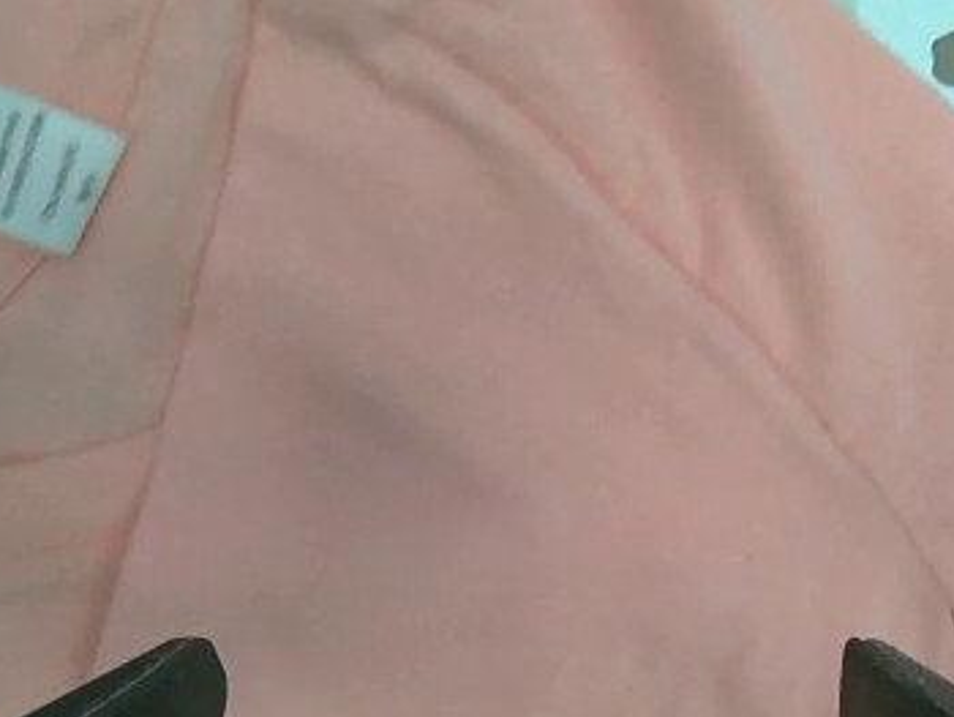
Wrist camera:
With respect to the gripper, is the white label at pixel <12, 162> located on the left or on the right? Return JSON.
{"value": "left"}
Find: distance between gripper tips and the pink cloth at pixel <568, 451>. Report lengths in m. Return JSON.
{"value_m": 0.099}
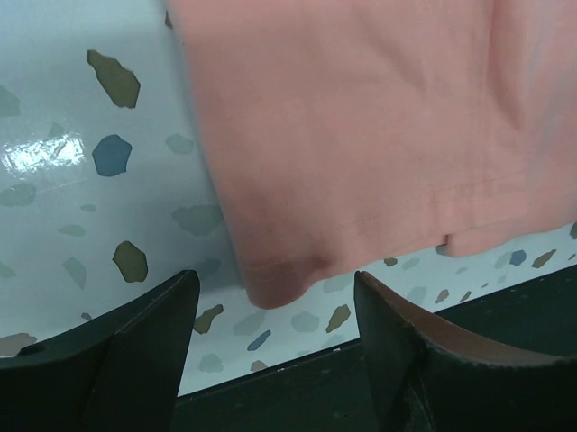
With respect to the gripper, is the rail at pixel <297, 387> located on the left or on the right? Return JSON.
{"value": "right"}
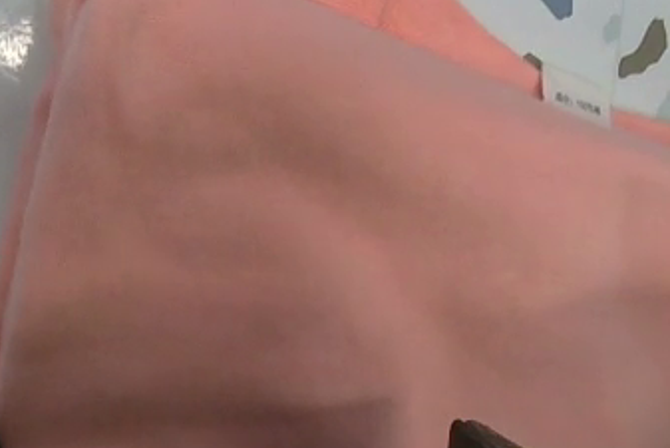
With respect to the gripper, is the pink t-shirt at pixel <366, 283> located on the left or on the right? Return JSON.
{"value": "right"}
